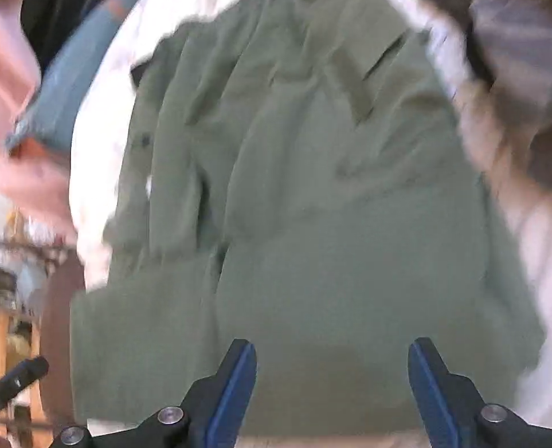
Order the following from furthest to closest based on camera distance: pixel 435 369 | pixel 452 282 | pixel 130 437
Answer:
pixel 452 282 > pixel 435 369 > pixel 130 437

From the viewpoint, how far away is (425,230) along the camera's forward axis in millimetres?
228

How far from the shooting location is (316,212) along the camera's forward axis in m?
0.312

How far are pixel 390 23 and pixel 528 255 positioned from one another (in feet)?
0.941

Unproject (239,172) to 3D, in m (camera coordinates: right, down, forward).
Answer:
(-0.039, -0.054, 0.363)

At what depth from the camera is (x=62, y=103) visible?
55.1cm

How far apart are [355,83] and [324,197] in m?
0.142

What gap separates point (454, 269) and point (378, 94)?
7.76 inches

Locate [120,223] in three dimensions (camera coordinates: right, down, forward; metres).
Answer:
(-0.205, -0.004, 0.432)

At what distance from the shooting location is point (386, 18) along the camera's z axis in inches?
13.51

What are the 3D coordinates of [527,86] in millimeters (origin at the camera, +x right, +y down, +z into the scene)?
(154, -94, 171)

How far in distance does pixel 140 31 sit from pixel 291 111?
1.619 ft

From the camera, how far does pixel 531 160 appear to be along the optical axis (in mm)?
191

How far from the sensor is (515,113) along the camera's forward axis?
18.1 centimetres

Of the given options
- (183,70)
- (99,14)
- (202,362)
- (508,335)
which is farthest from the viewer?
(99,14)

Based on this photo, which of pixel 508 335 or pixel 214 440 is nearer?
pixel 214 440

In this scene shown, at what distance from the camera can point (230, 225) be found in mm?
338

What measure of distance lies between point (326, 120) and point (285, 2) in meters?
0.262

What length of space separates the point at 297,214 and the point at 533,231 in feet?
0.665

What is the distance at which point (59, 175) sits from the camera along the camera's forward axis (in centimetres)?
78.5

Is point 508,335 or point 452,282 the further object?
point 452,282

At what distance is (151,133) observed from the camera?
1.583ft

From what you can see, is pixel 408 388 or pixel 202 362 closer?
pixel 408 388
